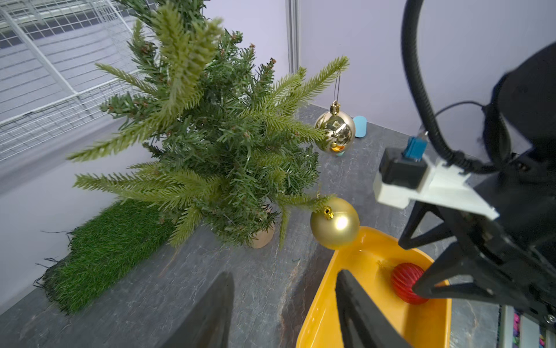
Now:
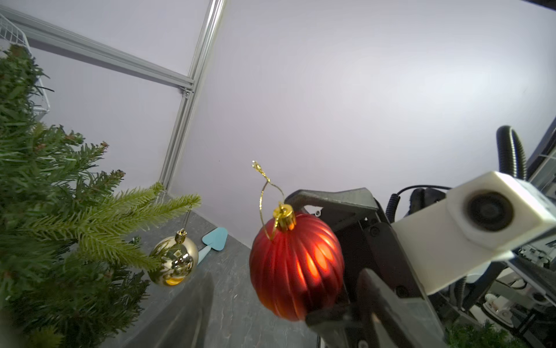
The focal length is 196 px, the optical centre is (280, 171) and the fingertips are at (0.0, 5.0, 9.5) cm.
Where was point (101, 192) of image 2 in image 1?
[266, 82]
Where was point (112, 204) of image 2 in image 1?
[276, 91]
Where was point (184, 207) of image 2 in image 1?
[333, 74]
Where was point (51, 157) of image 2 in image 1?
[230, 60]
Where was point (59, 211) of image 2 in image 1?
[249, 104]
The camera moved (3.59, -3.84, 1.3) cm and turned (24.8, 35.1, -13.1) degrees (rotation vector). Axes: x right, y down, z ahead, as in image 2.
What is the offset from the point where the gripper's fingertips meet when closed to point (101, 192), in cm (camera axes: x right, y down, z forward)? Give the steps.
Match in image 1: (266, 82)
Lens distortion: small
With the camera's turn undone = (266, 82) rotated by (-24.8, -35.1, 13.1) degrees = (146, 149)
Shift in x = 146 - 101 = 45 px
Pixels from centre = 146 - 280 = -134 px
Depth = (focal length * move right - pixels from centre * move ahead) / shift = (196 * 3.59 - (-134) * 1.3) / 45 = (703.64 - (-174.2)) / 45 = 877.84 / 45 = 19.5 cm
Right of the camera: about -17.9 cm
Down from the camera: about 1.9 cm
Offset = (right, down, depth) - fingertips = (-17.9, 1.9, 19.5) - (0.0, 5.0, 9.5) = (-17.9, -3.1, 10.0) cm
Would the fingertips close on that exact spot? no
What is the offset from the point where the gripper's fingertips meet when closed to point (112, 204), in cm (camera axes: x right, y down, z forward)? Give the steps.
Match in image 1: (276, 91)
Lens distortion: small, but non-square pixels can throw off triangulation
Estimated depth: about 21.0 cm
Right of the camera: about -18.1 cm
Down from the camera: about 3.3 cm
Offset = (right, down, depth) - fingertips = (-18.1, 3.3, 21.0) - (0.0, 5.0, 9.5) = (-18.1, -1.7, 11.5) cm
Would the fingertips close on that exact spot? no
